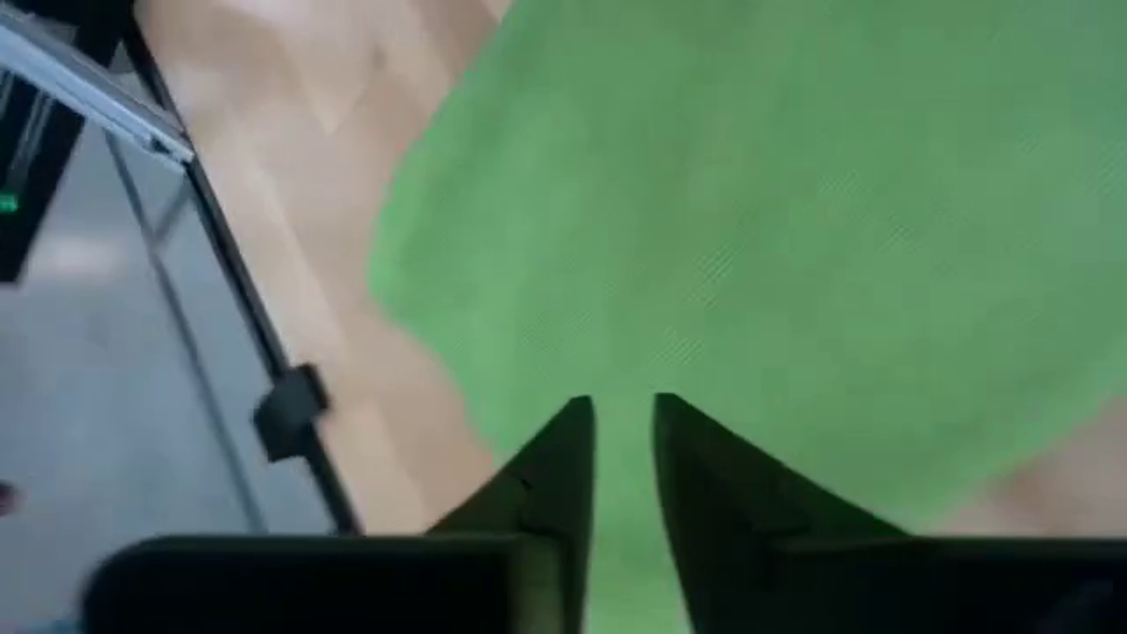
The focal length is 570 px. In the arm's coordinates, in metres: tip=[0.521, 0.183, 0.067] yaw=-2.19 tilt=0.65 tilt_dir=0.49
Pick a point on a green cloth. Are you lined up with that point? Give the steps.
Green cloth: pixel (761, 205)
Spot straight below the gripper: (735, 368)
Gap right in the image ≈ 0.006 m
Gap up in the image ≈ 0.047 m
Image right, in the arm's axes = (cos(yaw), sin(yaw)) = (cos(-2.19), sin(-2.19)) = (-0.580, -0.814)
Image up, in the arm's axes = (-sin(yaw), cos(yaw)) = (0.814, -0.580)
Move = gap right · image right + gap up · image up = 0.006 · (-0.580, -0.814) + 0.047 · (0.814, -0.580) = (0.035, -0.032) m
Goal = tip + move = (0.521, 0.183) + (0.035, -0.032) = (0.556, 0.151) m
Distance to move = √(0.035² + (-0.032)²) = 0.047 m
Lined up (within 0.02 m)? 0.047 ≥ 0.02, so no
